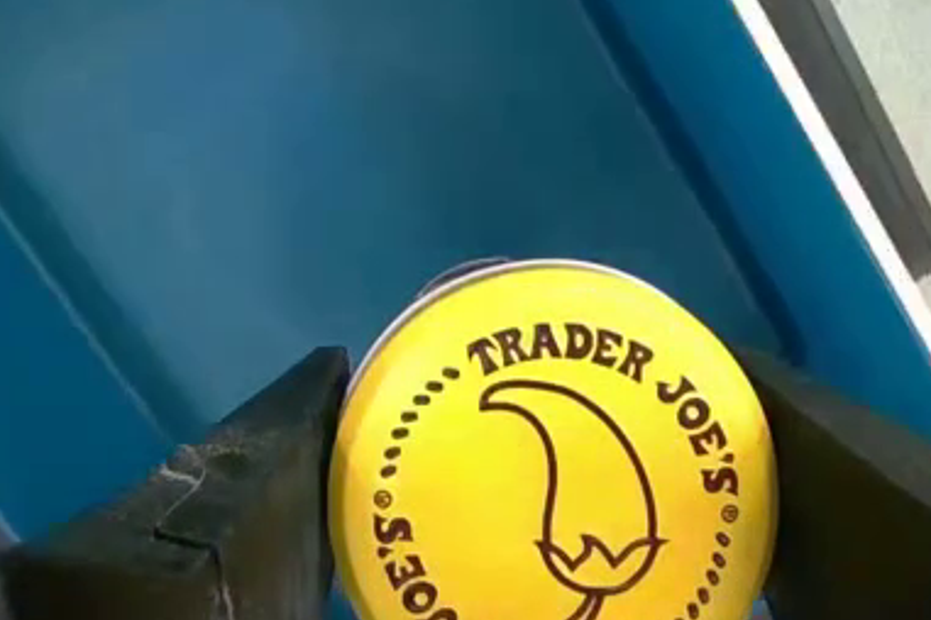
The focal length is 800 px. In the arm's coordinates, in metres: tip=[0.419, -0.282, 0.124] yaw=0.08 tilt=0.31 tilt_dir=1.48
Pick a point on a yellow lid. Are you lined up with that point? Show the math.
Yellow lid: at (548, 479)
Going straight down, the gripper lands at: (553, 392)
Offset right in the image ≈ -0.004 m
Offset up in the image ≈ -0.003 m
Image right, in the arm's axes = (cos(yaw), sin(yaw)) = (cos(0.08), sin(0.08)) = (0.997, 0.080)
Image up, in the arm's axes = (-sin(yaw), cos(yaw)) = (-0.080, 0.997)
Move = offset right × image right + offset up × image up = -0.004 × (0.997, 0.080) + (-0.003) × (-0.080, 0.997) = (-0.004, -0.003) m
Goal = tip + move = (0.419, -0.282) + (-0.004, -0.003) = (0.415, -0.285) m
Length of the move = √((-0.004)² + (-0.003)²) = 0.005 m
Lined up (within 0.02 m)? 0.005 < 0.02, so yes
